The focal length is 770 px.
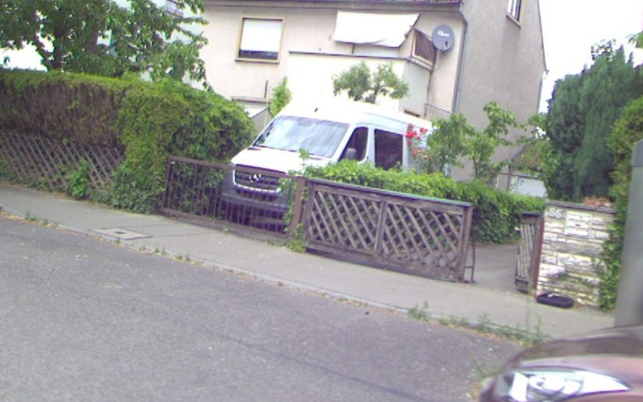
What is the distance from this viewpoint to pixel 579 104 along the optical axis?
1121cm

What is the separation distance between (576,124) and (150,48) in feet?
37.1

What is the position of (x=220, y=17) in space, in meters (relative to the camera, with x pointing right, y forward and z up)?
(-3.78, 28.77, 6.62)

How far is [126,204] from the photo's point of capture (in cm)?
1348

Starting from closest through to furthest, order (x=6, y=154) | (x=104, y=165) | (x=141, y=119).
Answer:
(x=141, y=119)
(x=104, y=165)
(x=6, y=154)

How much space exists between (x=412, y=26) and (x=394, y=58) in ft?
8.02

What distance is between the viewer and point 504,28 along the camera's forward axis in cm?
2743

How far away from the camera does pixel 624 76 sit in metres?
10.9

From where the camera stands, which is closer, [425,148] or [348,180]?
[348,180]

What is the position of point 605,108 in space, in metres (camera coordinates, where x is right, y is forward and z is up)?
(4.04, 10.78, 1.26)

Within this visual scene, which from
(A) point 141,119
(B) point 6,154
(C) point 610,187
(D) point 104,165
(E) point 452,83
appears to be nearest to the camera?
(C) point 610,187

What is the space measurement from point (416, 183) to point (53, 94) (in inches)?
279

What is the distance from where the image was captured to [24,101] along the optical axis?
15.3 m

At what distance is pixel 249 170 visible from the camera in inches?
487

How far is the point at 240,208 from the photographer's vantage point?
12.5 metres

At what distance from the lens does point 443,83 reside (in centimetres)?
2423

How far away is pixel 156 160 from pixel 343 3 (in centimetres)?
1434

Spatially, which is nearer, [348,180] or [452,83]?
[348,180]

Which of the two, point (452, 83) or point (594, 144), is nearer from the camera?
point (594, 144)

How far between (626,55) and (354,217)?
4911mm

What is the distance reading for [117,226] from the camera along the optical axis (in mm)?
11827

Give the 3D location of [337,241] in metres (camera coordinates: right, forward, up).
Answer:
(0.24, 12.00, -0.60)

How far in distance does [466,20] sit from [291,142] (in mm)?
10630
